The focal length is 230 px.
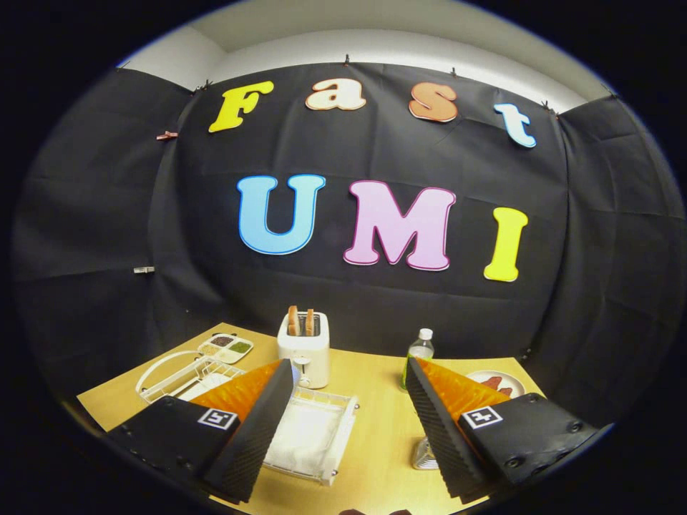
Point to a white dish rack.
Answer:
[187,375]

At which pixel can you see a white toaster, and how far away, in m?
(305, 347), 0.473 m

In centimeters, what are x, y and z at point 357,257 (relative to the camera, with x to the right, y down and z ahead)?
(4.4, 0.1, 75.0)

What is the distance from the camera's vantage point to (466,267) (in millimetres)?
724

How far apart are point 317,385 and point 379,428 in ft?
0.645

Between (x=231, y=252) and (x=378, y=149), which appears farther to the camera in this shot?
(x=231, y=252)

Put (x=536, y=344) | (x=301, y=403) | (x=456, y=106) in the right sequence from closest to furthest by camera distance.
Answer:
(x=301, y=403) → (x=456, y=106) → (x=536, y=344)

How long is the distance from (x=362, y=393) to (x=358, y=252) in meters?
0.483

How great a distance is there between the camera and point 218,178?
30.54 inches

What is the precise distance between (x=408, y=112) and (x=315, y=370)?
98.1 centimetres

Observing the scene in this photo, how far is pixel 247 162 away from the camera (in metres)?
0.761

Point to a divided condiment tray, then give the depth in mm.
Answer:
[226, 347], 617 mm

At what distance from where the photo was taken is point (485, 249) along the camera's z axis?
2.334ft

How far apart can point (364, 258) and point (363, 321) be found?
0.250 m

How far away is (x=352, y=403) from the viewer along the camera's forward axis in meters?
0.374

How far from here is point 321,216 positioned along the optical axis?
29.42 inches

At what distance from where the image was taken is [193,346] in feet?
1.975

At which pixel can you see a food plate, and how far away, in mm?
(504, 385), 453 mm

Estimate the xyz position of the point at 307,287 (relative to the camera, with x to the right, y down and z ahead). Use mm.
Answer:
(-123, 117, 780)

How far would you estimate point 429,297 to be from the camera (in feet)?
2.444

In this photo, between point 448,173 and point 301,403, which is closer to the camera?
point 301,403

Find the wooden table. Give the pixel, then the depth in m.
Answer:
(376, 436), 0.344 m

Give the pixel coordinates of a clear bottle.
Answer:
[418,354]
